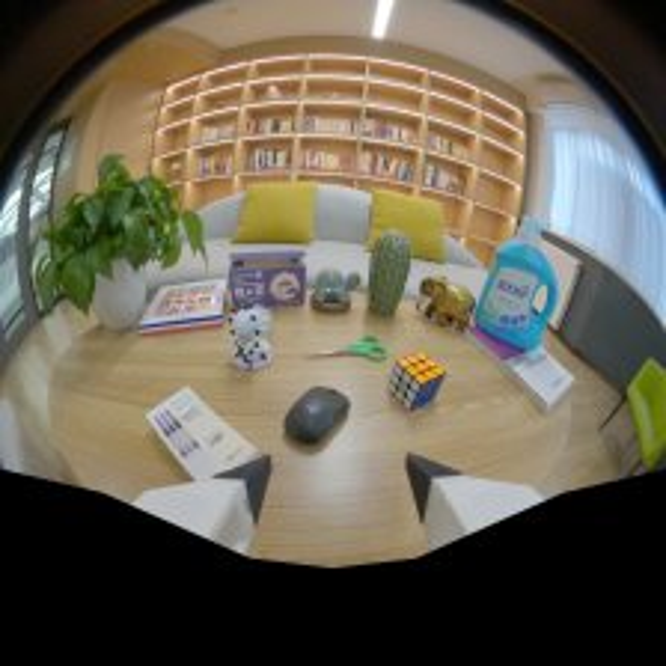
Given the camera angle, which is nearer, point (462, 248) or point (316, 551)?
point (316, 551)

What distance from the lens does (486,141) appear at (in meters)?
1.67

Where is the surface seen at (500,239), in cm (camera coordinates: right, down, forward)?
(184.1, -104.9, 227.0)

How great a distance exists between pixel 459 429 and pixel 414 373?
0.347 feet

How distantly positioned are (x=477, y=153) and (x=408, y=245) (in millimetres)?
2309

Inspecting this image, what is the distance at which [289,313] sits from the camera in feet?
1.76

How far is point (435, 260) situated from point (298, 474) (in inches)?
48.26

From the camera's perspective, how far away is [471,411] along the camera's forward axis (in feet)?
1.11

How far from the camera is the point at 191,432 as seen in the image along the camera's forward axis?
0.807 feet

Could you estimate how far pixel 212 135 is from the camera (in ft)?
5.87

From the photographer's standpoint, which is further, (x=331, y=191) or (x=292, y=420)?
(x=331, y=191)

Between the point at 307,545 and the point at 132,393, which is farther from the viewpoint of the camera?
the point at 132,393

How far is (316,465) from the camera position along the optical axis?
0.26 meters

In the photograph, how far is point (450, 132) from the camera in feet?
5.94

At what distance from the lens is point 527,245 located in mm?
381

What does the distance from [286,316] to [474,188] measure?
237.9cm

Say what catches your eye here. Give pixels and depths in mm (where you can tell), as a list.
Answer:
- leafy potted plant (114, 242)
- purple box (269, 277): 512 mm
- printed booklet (197, 432): 248 mm
- golden elephant statuette (444, 301): 513 mm
- blue plastic detergent bottle (521, 289): 412 mm
- round wooden desk (349, 512): 216 mm

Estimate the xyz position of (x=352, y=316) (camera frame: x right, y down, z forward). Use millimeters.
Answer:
(40, -38, 546)
